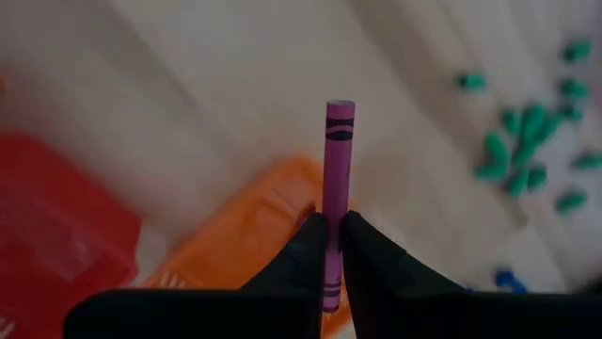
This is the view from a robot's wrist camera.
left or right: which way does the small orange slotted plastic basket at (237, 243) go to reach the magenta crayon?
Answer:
Right.
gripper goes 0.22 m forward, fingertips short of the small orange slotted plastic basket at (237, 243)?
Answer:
No.
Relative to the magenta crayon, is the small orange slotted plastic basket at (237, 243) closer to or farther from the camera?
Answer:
Farther.
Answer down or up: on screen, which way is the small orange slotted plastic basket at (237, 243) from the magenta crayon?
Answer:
Down.
